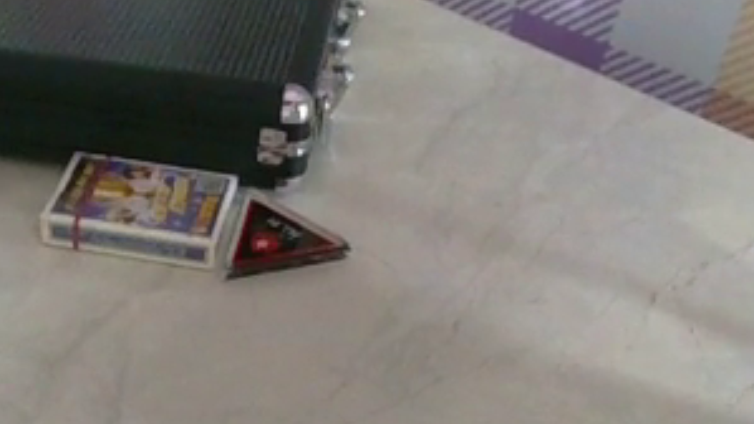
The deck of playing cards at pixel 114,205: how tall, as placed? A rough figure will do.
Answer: 2cm
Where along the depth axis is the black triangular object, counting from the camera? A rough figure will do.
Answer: 51cm
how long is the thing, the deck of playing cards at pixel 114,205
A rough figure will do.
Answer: 9cm
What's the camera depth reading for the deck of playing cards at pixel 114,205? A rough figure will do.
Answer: 50cm
